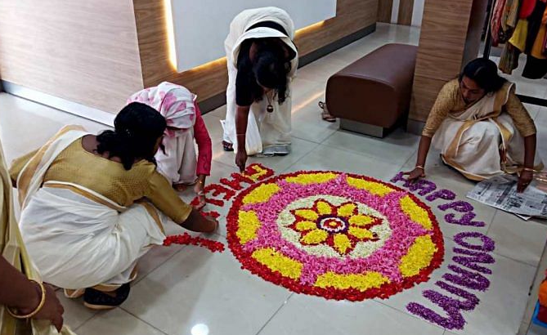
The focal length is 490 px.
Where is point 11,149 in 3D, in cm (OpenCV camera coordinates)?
(-171, -12, 318)

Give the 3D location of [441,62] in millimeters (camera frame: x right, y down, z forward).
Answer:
(1072, -672, 3099)

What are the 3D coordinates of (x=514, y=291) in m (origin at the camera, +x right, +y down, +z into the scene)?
(1.01, 0.52, 2.03)

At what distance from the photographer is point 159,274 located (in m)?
2.11

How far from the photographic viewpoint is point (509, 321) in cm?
188

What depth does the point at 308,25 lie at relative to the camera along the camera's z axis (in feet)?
15.4

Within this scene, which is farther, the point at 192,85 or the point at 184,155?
the point at 192,85

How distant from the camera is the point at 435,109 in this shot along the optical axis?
279 cm

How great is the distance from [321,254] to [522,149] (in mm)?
1454

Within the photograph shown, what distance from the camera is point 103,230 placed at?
5.92 feet

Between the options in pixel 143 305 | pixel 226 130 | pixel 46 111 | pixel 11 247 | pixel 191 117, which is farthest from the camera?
pixel 46 111

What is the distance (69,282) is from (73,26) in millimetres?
2175

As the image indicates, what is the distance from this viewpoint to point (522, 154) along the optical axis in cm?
282

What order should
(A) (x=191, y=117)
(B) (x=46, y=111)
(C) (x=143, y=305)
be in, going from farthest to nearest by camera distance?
(B) (x=46, y=111) → (A) (x=191, y=117) → (C) (x=143, y=305)

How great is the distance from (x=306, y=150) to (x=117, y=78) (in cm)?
138

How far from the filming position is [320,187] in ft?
8.99

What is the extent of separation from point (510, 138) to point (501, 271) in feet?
3.12

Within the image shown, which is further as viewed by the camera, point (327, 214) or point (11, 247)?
point (327, 214)

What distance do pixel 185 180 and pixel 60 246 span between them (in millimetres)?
1102

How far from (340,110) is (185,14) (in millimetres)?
1246

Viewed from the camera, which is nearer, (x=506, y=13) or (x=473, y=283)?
(x=473, y=283)

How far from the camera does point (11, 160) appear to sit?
9.93 ft

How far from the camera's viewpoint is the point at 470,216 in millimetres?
2497
